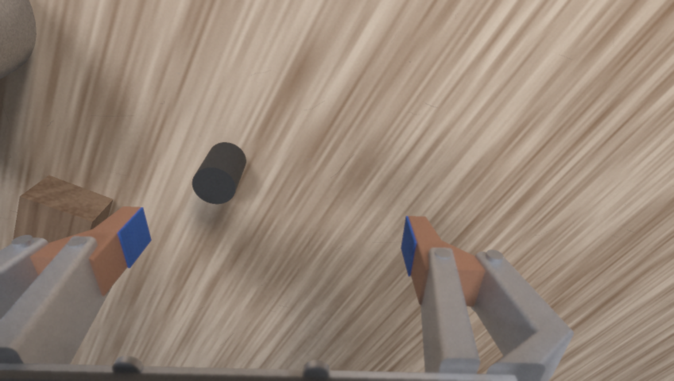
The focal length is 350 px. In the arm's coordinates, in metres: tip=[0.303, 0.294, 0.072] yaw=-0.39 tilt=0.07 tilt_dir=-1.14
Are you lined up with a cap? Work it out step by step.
Cap: pixel (219, 173)
Going straight down, the gripper lands at: (290, 143)
Gap right in the image ≈ -0.030 m
Gap up in the image ≈ -0.003 m
Image right, in the arm's axes = (cos(yaw), sin(yaw)) = (cos(-0.39), sin(-0.39)) = (0.925, -0.380)
Image up, in the arm's axes = (-sin(yaw), cos(yaw)) = (0.380, 0.925)
Move = gap right × image right + gap up × image up = -0.030 × (0.925, -0.380) + (-0.003) × (0.380, 0.925) = (-0.029, 0.009) m
Goal = tip + move = (0.303, 0.294) + (-0.029, 0.009) = (0.274, 0.303) m
Length of the move = √((-0.029)² + 0.009²) = 0.030 m
Lined up (within 0.02 m)? 0.030 ≥ 0.02, so no
